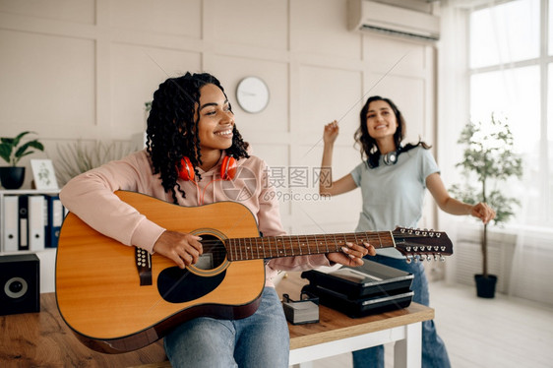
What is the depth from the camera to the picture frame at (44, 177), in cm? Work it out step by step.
Edges: (44, 159), (44, 190)
Actual size across the line of sight: about 19.9 cm
Size in the image = 190 - 159 = 31 px
Focal length: about 430 px
Depth = focal length * actual size / size in the image = 430 * 19.9 / 31 = 276.0 cm
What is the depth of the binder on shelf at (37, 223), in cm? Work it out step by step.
Edges: (37, 195), (37, 251)
Actual size across the line of sight: about 33.3 cm
Size in the image = 251 - 195 = 56 px
Depth = focal length * actual size / size in the image = 430 * 33.3 / 56 = 255.7 cm
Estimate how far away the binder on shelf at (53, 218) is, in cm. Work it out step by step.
Edges: (55, 194), (55, 247)
Actual size across the line of sight: about 32.3 cm
Size in the image = 247 - 194 = 53 px
Depth = focal length * actual size / size in the image = 430 * 32.3 / 53 = 262.1 cm
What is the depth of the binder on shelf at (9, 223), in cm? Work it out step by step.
Edges: (9, 195), (9, 252)
Actual size across the line of sight: about 33.5 cm
Size in the image = 252 - 195 = 57 px
Depth = focal length * actual size / size in the image = 430 * 33.5 / 57 = 252.7 cm
